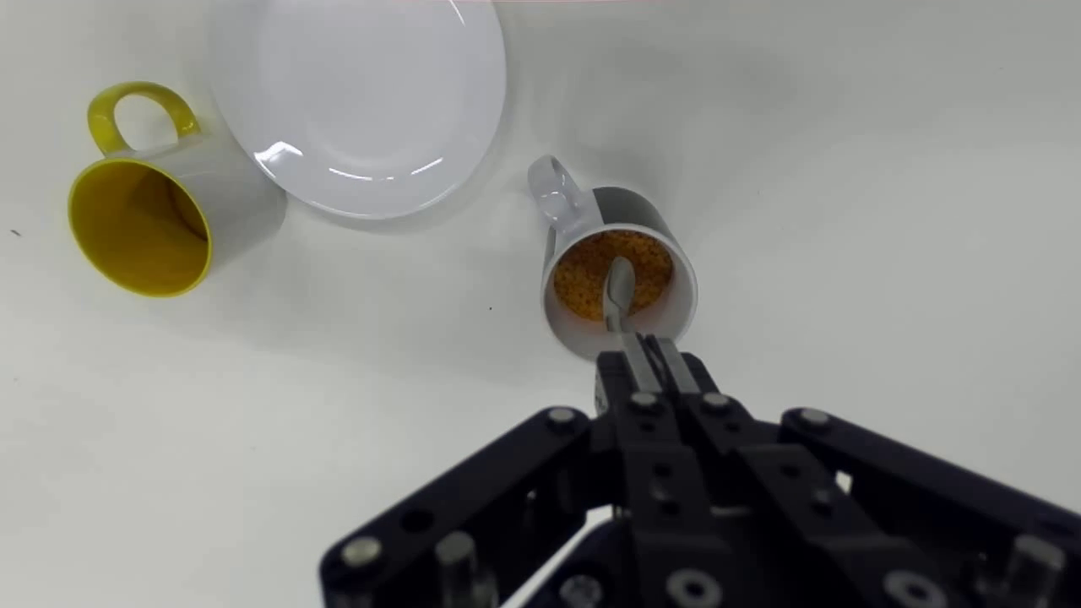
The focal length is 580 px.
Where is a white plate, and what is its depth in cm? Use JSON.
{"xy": [358, 83], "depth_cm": 37.7}
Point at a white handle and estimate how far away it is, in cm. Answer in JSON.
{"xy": [568, 205], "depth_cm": 32.5}
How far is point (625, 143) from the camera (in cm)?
38.8
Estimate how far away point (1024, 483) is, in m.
0.486
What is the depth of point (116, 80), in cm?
38.8
